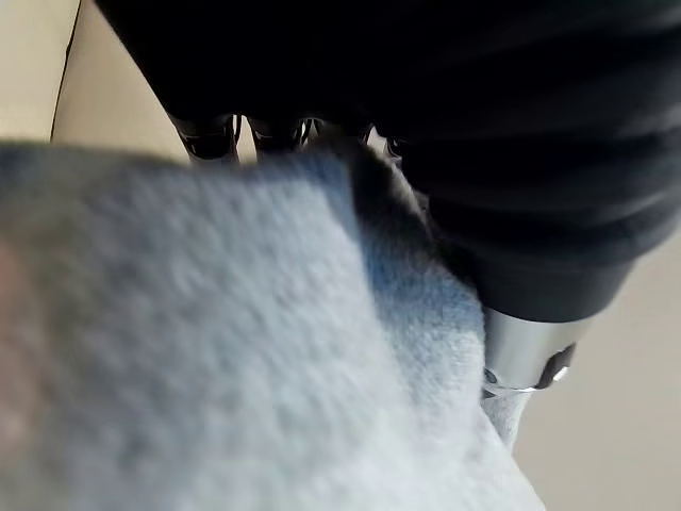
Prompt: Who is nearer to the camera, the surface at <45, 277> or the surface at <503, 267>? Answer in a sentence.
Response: The surface at <45, 277> and the surface at <503, 267> differ in depth, and the closer of them is the surface at <45, 277>.

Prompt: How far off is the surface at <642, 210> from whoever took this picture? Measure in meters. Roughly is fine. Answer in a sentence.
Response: The distance between the lens and the surface at <642, 210> is 0.06 m.

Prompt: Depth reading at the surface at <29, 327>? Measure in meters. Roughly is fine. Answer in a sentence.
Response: Along the camera's viewing axis, the surface at <29, 327> is 0.04 m out.

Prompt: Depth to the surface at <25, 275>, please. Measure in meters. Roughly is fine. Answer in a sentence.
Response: In camera coordinates, the surface at <25, 275> has a depth of 0.04 m.

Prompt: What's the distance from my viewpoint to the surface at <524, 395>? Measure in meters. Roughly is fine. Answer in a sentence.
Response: In camera coordinates, the surface at <524, 395> has a depth of 0.11 m.

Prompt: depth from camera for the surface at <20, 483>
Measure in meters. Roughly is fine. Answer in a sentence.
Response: The surface at <20, 483> lies at roughly 0.04 m from the camera.

